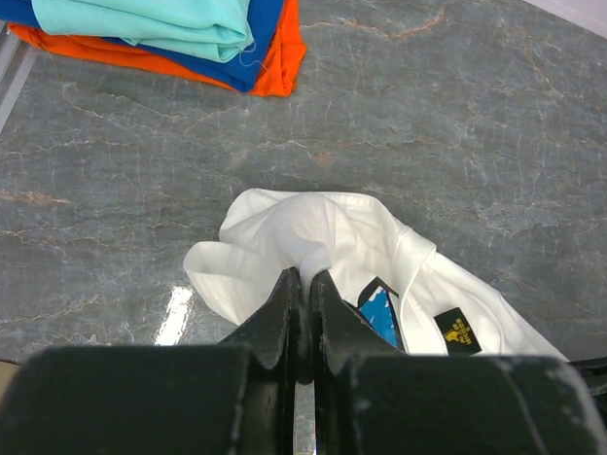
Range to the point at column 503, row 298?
Approximately 14.1 in.

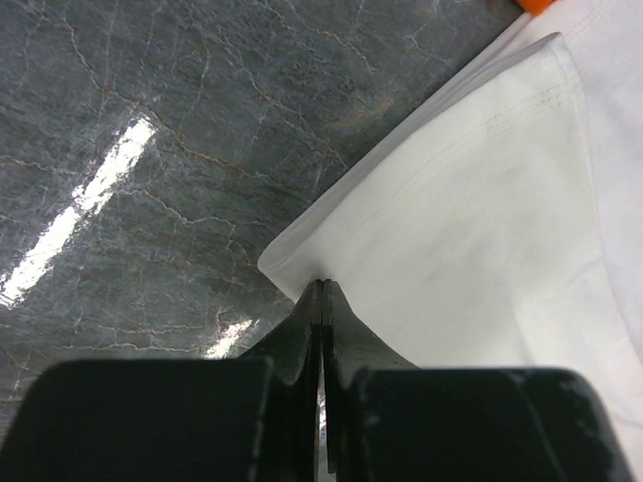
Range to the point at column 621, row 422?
Approximately 9.2 in.

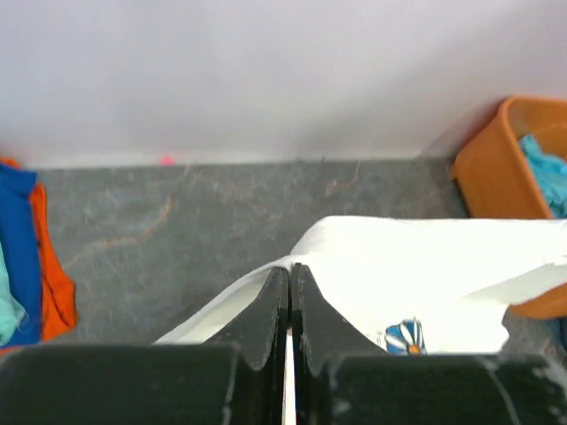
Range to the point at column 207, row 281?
Approximately 21.4 in.

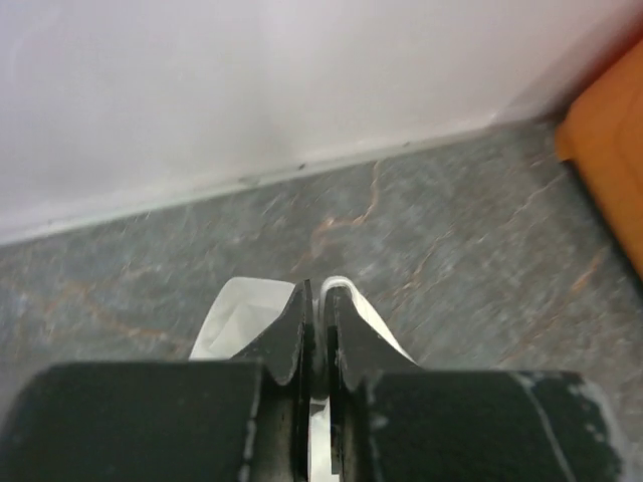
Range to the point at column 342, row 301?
Approximately 4.6 in.

